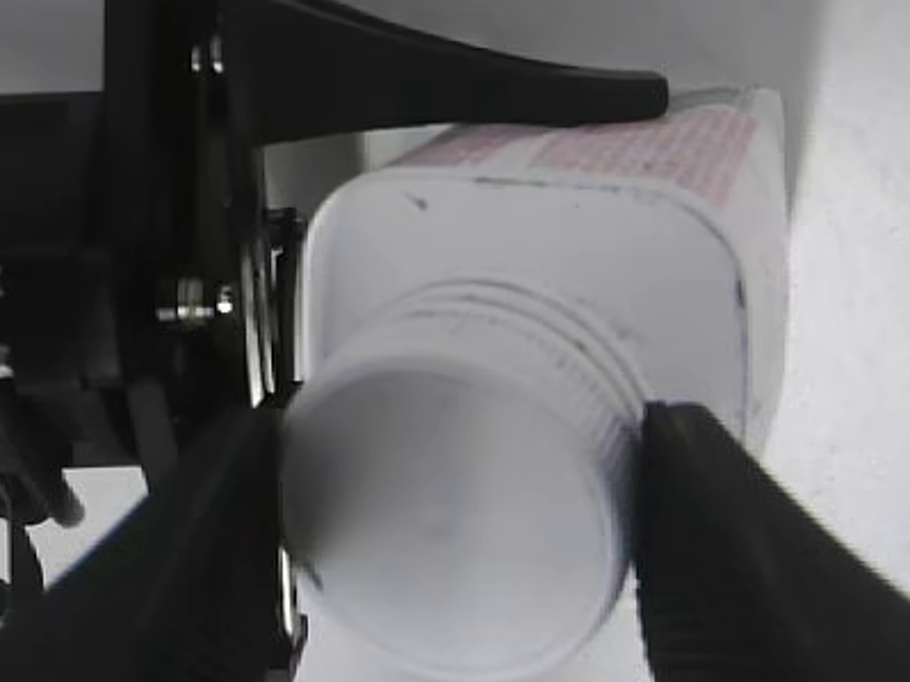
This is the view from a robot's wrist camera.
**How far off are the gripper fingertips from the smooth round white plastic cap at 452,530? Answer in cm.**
approximately 0.5cm

